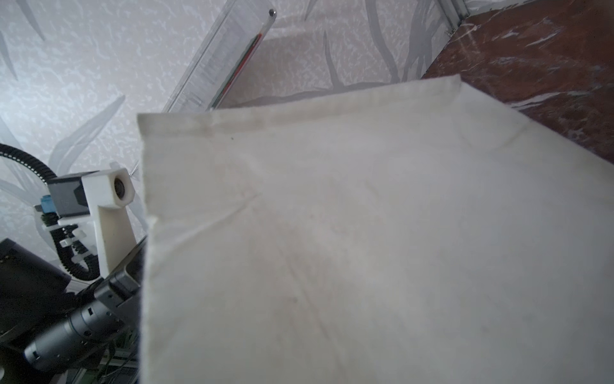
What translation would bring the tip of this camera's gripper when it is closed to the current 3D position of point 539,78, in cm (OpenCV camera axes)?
(33.3, -19.9, 20.4)

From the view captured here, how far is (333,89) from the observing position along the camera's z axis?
514 millimetres

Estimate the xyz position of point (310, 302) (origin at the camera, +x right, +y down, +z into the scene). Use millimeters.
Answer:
(7, 70, 148)

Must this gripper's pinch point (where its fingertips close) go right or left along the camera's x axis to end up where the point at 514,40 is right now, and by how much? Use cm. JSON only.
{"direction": "right", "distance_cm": 35.2}

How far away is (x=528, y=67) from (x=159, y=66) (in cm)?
61.8

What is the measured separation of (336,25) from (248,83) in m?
0.222

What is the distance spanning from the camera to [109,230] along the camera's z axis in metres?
0.193

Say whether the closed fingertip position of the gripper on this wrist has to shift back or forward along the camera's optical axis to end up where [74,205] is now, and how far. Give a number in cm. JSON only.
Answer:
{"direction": "forward", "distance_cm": 8.8}

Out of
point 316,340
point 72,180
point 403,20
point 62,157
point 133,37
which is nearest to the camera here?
point 316,340

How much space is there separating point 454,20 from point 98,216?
73.0 centimetres

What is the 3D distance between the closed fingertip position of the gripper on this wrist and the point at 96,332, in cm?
22.6

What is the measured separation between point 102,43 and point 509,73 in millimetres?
683

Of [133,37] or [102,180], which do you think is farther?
[133,37]

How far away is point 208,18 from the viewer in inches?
15.85

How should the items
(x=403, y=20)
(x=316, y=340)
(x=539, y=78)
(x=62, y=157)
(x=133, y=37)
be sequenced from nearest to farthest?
1. (x=316, y=340)
2. (x=539, y=78)
3. (x=133, y=37)
4. (x=62, y=157)
5. (x=403, y=20)

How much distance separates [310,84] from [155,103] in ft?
1.074

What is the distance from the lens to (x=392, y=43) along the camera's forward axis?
0.506 meters

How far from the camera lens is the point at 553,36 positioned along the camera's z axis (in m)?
0.311

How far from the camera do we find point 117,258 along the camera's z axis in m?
0.199

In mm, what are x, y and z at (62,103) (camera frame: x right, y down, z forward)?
(-444, -157, 401)

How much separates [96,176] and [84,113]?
365 millimetres

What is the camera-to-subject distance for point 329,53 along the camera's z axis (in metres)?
0.482

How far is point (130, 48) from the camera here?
39.1 cm

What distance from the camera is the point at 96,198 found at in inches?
7.11

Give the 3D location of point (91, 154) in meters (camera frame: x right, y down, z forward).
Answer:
(-0.429, -0.075, 0.441)

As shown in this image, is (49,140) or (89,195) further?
(49,140)

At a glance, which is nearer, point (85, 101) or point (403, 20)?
point (85, 101)
